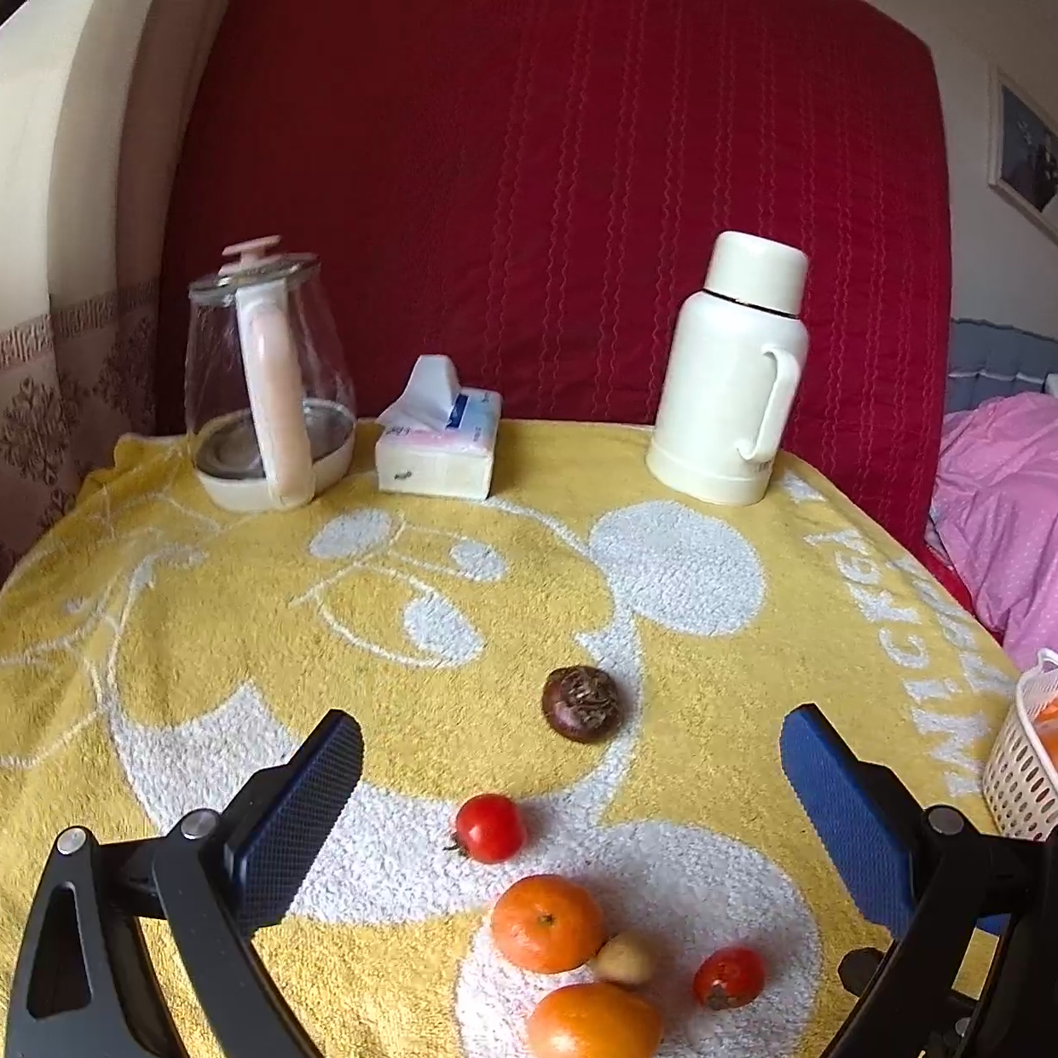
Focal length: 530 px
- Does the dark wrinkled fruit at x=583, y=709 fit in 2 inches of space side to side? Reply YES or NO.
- YES.
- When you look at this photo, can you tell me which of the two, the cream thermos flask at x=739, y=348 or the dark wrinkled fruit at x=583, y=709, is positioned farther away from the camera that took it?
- The cream thermos flask.
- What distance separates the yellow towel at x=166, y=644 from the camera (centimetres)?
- 24.0 centimetres.
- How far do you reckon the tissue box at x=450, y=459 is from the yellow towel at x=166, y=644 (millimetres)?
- 249 millimetres.
